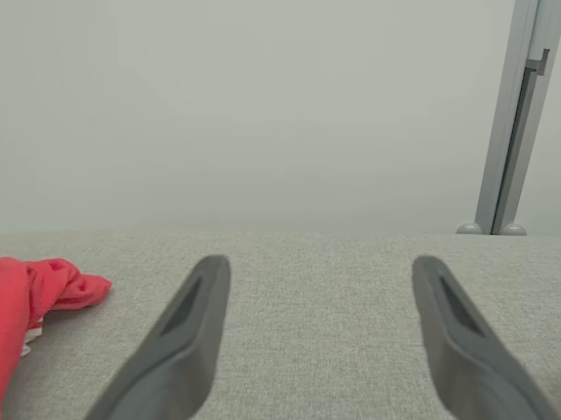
From the viewpoint of this shot, is the point at (189, 190) under 30 centimetres away? Format: JSON

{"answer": false}

For this image, determine the depth of the point at (273, 178). Answer in centimeters. Roughly is fine. Format: JSON

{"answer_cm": 73}

How distant is the point at (75, 363) from the point at (25, 42), in centimeters? Roughly is fine. Format: JSON

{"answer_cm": 56}

